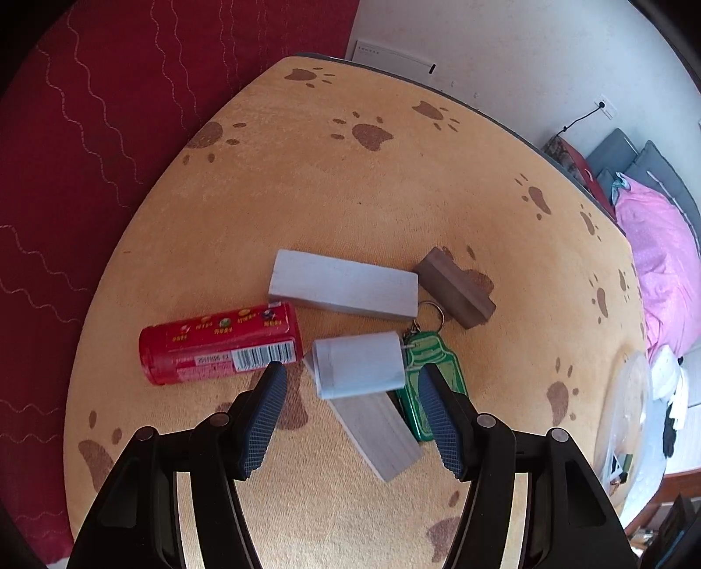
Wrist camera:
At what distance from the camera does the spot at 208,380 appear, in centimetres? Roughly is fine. Approx. 14 centimetres.
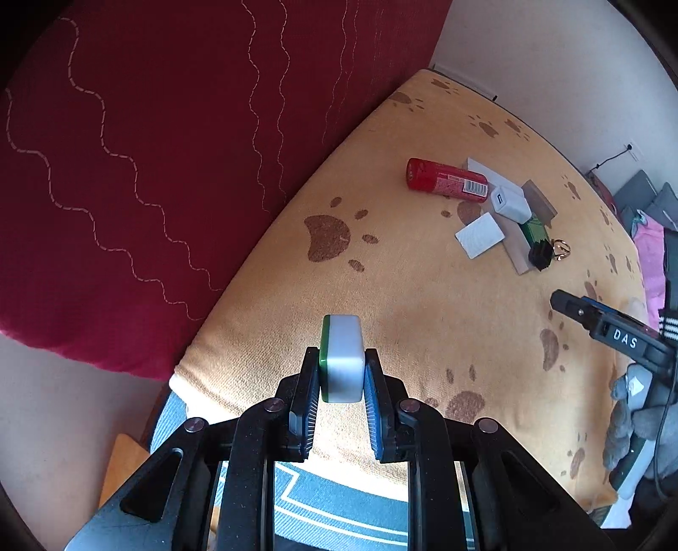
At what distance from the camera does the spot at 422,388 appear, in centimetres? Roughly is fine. Approx. 18 centimetres.
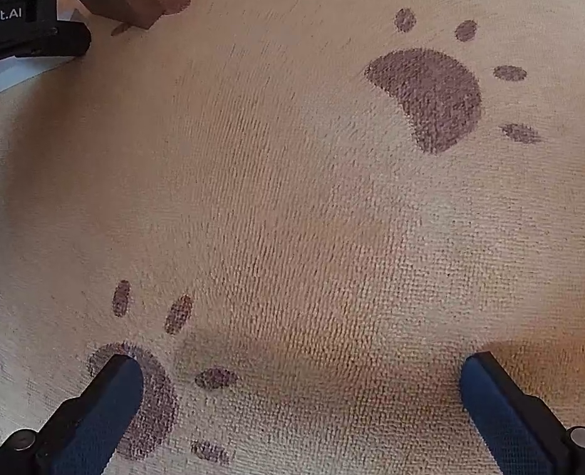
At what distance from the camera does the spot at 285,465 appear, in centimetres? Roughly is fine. Approx. 11 centimetres.
